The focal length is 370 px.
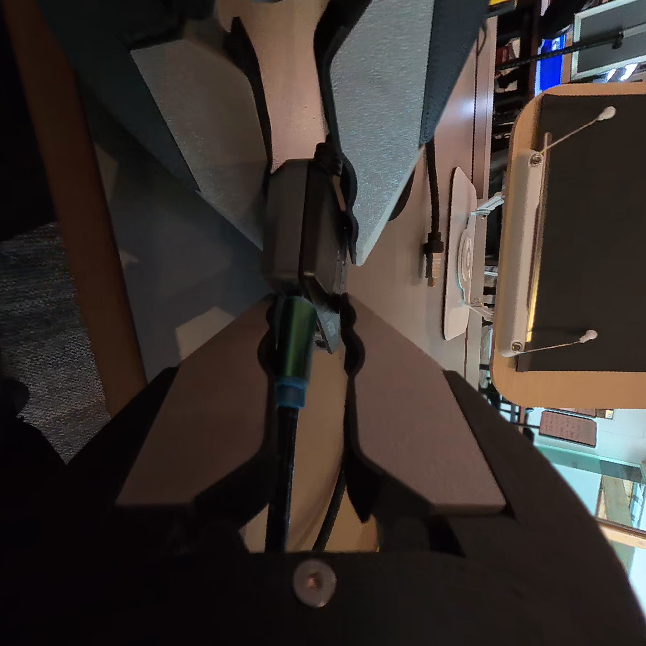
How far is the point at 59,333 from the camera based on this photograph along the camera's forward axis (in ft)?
2.50

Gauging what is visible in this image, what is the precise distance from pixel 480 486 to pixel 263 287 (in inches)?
5.13

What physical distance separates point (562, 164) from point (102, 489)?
47.0 cm

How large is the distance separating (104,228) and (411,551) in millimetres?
118

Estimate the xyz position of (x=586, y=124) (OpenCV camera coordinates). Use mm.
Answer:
(255, -193, 372)

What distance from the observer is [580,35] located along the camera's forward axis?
5.185 ft

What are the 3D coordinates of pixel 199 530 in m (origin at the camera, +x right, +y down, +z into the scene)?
(-0.022, 0.036, 0.062)

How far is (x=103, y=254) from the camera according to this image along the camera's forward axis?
115 mm

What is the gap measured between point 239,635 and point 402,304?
319mm

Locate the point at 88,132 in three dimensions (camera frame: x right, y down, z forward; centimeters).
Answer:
(-6.8, -5.5, 10.5)

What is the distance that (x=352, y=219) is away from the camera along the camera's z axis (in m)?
0.13

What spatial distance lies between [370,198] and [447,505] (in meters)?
0.10

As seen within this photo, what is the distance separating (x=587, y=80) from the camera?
5.488 feet

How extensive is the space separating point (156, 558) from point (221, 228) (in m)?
0.12

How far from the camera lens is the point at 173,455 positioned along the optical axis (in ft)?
0.23

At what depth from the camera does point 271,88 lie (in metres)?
0.17

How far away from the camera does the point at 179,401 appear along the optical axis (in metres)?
0.08

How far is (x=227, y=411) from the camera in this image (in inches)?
3.17
